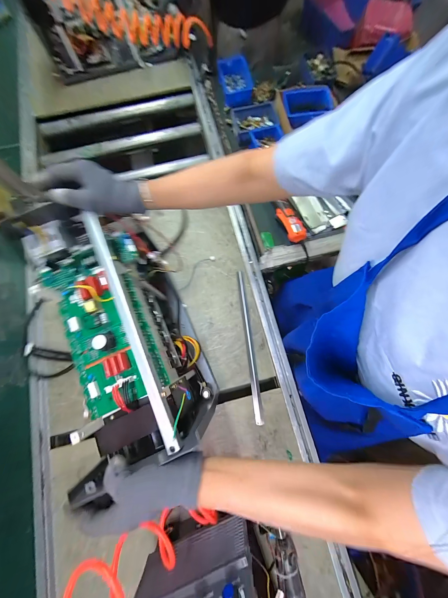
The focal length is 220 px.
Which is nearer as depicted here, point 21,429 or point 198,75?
point 21,429

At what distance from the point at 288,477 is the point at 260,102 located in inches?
40.61

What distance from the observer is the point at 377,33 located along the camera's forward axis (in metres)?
1.428

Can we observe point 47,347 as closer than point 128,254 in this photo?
No

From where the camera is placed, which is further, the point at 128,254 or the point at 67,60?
the point at 67,60

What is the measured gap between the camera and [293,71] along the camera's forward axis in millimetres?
785

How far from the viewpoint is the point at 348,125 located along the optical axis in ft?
0.690

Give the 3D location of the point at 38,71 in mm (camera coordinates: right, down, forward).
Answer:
(-703, -862, 816)

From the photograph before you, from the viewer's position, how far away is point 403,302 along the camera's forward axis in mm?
184

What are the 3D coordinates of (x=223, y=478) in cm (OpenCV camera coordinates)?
(-0.1, 21.9, 26.4)

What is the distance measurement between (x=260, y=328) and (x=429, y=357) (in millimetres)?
444

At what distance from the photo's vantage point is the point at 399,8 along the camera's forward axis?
1404 millimetres

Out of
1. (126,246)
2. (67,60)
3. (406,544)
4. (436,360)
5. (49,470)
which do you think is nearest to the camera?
(436,360)

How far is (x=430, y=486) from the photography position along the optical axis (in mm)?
184

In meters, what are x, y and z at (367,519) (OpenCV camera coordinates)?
(0.143, 0.219, 0.214)

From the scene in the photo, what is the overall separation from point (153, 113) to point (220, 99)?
271 millimetres

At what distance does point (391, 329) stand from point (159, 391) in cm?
27.8

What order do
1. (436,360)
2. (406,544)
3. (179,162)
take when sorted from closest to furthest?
1. (436,360)
2. (406,544)
3. (179,162)

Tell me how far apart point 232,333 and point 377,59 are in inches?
39.55

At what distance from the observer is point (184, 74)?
93.1cm

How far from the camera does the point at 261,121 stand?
0.731 m

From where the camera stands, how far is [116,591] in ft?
0.860

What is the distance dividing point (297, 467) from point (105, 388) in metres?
0.293
